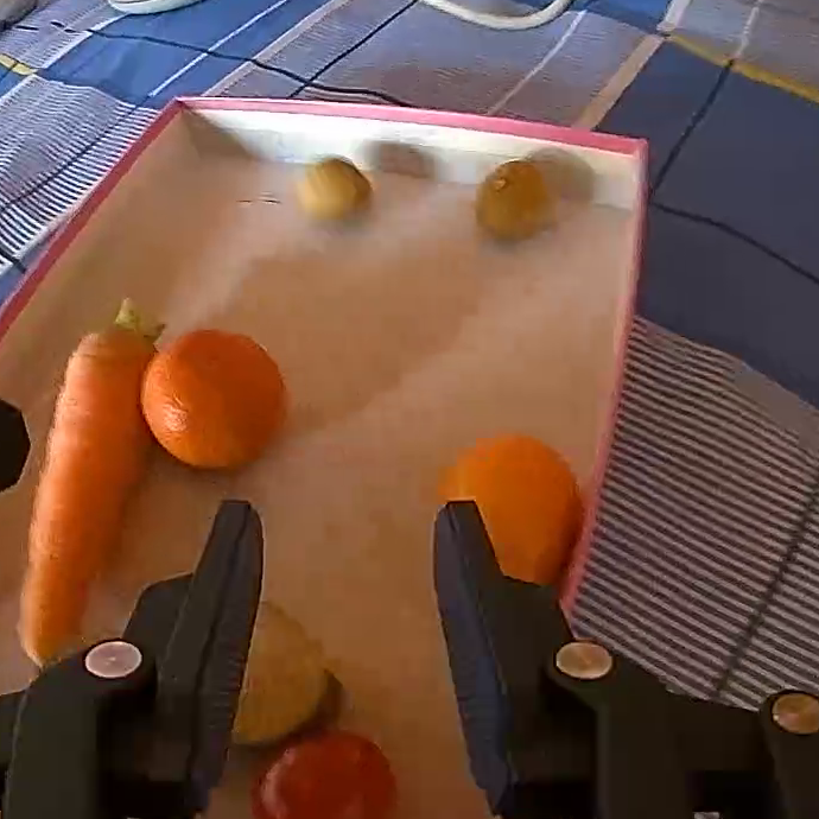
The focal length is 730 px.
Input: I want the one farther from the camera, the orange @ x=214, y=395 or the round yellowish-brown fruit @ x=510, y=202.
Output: the round yellowish-brown fruit
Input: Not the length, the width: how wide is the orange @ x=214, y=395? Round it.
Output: 4 cm
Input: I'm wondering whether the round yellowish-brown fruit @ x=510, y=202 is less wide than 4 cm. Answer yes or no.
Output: yes
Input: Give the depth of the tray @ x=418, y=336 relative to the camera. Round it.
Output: 22 cm
